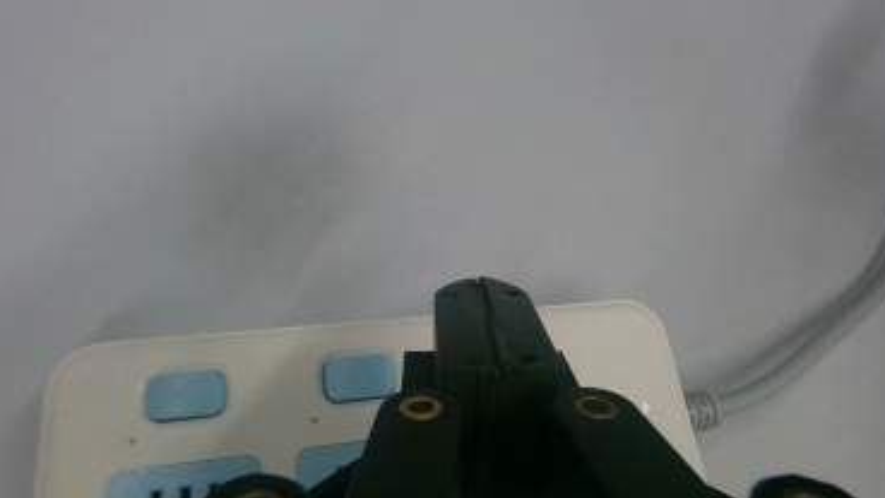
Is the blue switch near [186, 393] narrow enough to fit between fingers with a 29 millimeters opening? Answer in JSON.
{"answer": true}

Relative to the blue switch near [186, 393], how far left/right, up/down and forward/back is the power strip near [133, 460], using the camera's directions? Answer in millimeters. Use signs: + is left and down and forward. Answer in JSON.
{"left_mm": 10, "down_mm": 15, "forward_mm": -6}

